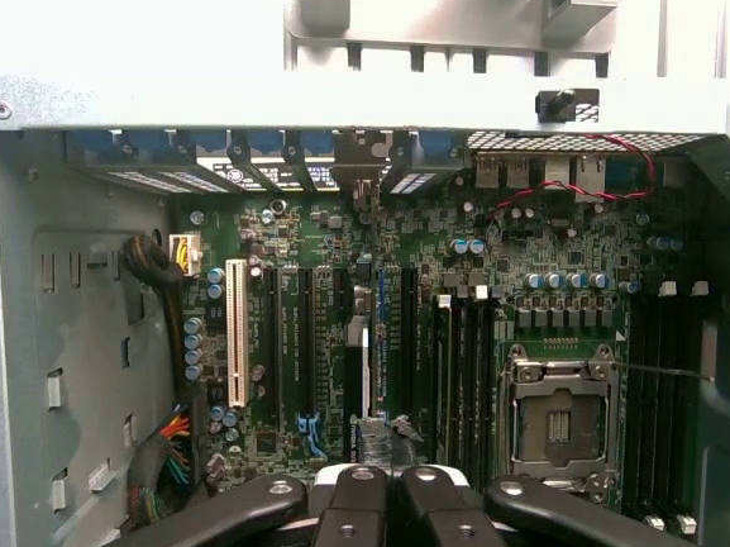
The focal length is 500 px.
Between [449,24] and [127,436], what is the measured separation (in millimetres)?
296

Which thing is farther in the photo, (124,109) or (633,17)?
(633,17)

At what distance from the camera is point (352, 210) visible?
0.30 m

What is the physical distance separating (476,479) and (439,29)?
0.918 feet

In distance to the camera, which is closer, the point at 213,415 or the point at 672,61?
the point at 213,415

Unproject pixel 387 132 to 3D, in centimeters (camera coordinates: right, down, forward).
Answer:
(0.8, -5.3, 18.6)

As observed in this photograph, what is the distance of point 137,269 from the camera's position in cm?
23.1

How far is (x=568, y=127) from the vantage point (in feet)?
0.50

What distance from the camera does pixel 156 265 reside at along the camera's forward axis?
0.790 ft

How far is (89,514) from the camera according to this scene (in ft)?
0.66

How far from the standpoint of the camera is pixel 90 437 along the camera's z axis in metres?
0.20

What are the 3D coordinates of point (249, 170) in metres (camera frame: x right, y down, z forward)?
(-0.047, -0.042, 0.205)

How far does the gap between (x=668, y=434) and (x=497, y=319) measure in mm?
135

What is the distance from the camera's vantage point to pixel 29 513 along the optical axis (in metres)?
0.16

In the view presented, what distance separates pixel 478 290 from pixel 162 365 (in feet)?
0.61

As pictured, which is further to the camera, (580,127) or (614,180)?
(614,180)

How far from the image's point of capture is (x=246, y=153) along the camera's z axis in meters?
0.19
